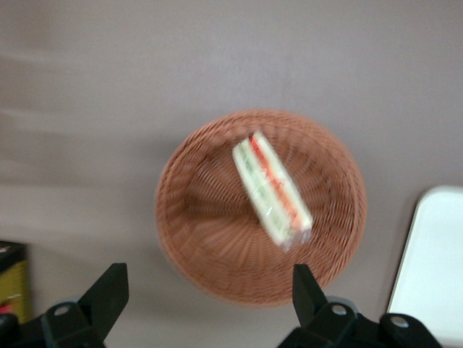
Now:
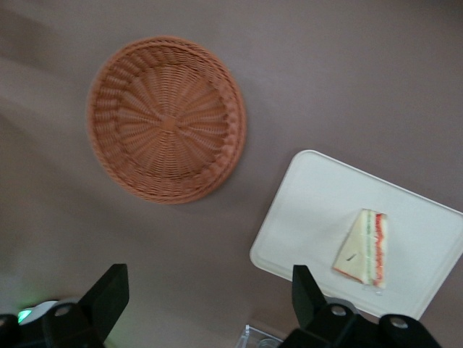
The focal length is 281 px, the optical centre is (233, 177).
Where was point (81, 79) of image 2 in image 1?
[131, 184]
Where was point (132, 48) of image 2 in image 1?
[197, 142]
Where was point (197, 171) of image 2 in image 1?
[302, 255]
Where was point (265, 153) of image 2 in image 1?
[377, 211]
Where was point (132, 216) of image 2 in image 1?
[231, 319]
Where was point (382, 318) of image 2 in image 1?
on the gripper
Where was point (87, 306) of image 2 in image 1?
on the gripper
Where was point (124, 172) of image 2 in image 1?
[216, 283]
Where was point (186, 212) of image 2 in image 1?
hidden
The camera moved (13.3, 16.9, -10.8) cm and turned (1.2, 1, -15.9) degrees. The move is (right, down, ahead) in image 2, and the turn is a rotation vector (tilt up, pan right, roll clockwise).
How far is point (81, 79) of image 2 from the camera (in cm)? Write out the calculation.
In image 1: (131, 184)
Lens distortion: small
Without the rotation = (131, 184) rotated by (-1.2, -1, 15.9) degrees = (127, 161)
Parallax in y = 161 − 79 = 82 px
Pixels from centre = 161 − 177 = -16 px
Depth = (focal length × move down − pixels from centre × move ahead) ÷ parallax = (281 × 16.9 − (-16) × (-10.8)) ÷ 82 = (4748.9 − 172.8) ÷ 82 = 4576.1 ÷ 82 = 55.8 cm
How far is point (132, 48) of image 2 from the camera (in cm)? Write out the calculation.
In image 1: (197, 142)
Lens distortion: small
Without the rotation = (197, 142) rotated by (-1.2, -1, 15.9) degrees = (202, 139)
Parallax in y = 139 − 48 = 91 px
Pixels from centre = 139 − 177 = -38 px
Depth = (focal length × move down − pixels from centre × move ahead) ÷ parallax = (281 × 16.9 − (-38) × (-10.8)) ÷ 91 = (4748.9 − 410.4) ÷ 91 = 4338.5 ÷ 91 = 47.7 cm
